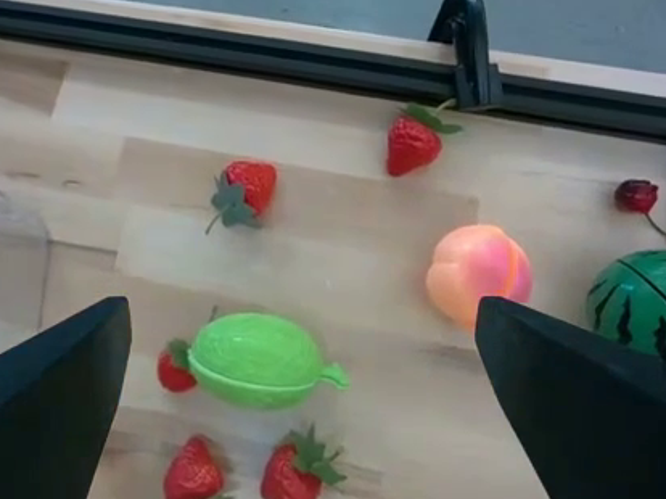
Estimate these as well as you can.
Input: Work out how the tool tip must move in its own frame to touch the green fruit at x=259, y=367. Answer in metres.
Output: left 0.016; down 0.101; forward 0.127
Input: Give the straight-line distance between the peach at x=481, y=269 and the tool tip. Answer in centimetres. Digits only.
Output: 18.0
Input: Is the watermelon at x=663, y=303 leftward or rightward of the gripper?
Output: right
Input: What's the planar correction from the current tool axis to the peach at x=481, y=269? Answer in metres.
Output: right 0.095; down 0.054
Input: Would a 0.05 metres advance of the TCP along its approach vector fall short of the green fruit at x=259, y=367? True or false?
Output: True
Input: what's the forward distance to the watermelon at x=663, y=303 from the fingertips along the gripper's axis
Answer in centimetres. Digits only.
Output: 11.5
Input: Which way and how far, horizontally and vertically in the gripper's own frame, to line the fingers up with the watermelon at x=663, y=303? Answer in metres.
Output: right 0.169; down 0.059
